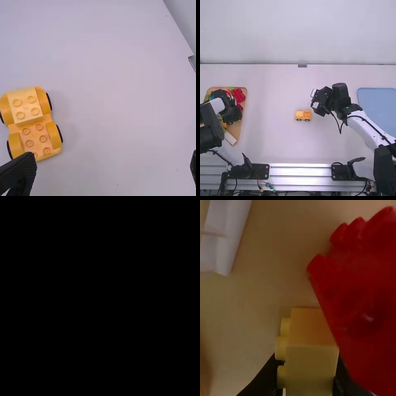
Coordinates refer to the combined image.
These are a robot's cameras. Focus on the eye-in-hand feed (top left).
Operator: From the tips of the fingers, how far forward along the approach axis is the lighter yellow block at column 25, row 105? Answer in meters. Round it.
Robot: Looks like 0.10 meters.
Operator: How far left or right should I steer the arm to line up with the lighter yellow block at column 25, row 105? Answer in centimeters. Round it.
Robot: Something like 10 centimeters left.
